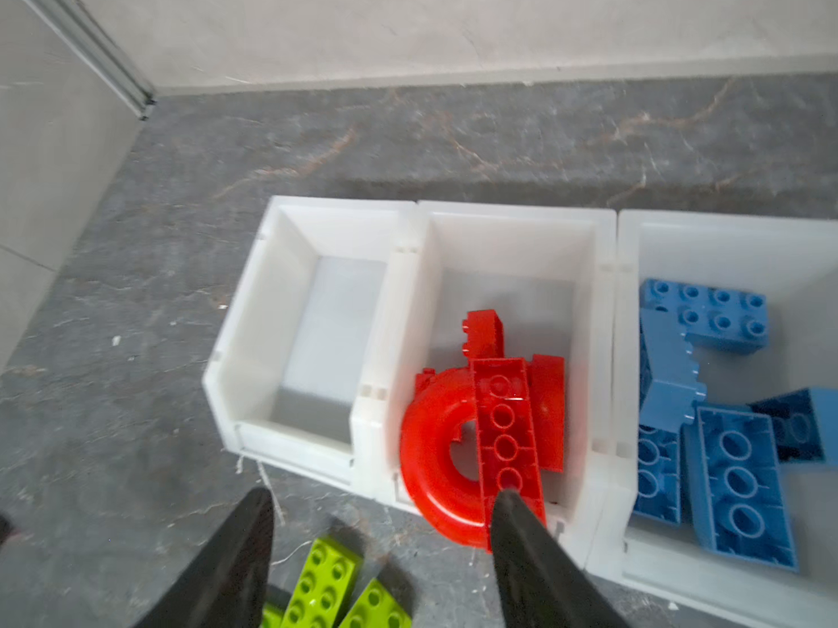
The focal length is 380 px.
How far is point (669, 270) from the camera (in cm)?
23.9
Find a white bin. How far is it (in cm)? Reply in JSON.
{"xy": [837, 276], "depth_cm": 19.7}
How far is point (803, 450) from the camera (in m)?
0.182
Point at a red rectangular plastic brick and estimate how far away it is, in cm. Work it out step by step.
Pixel: (504, 439)
Opposite edges: (478, 455), (536, 448)
Span in pixels = √((536 − 478)² + (455 − 448)²) = 58 px
Physical span ≈ 3.2 cm
Distance from the camera = focal length × physical span / span in pixels = 380 × 3.2 / 58 = 21.0 cm
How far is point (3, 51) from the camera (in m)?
0.463
